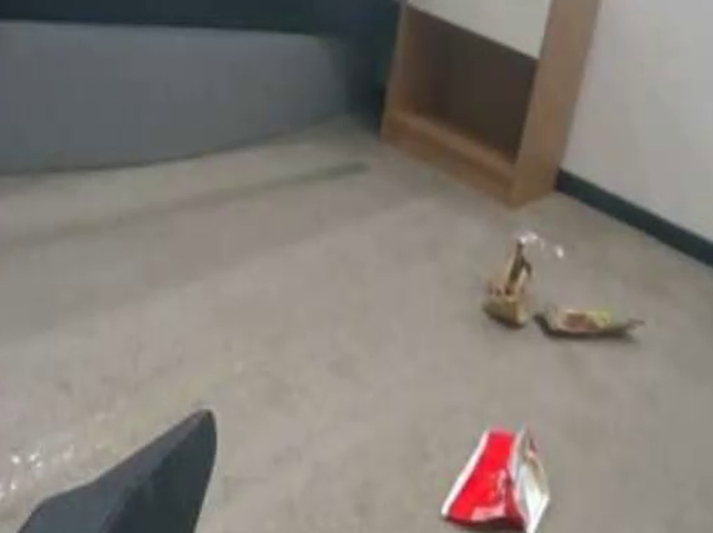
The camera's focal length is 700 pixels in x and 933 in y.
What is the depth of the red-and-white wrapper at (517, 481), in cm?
84.3
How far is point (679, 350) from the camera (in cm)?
132.5
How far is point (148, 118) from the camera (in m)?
1.25
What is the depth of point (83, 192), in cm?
111.0
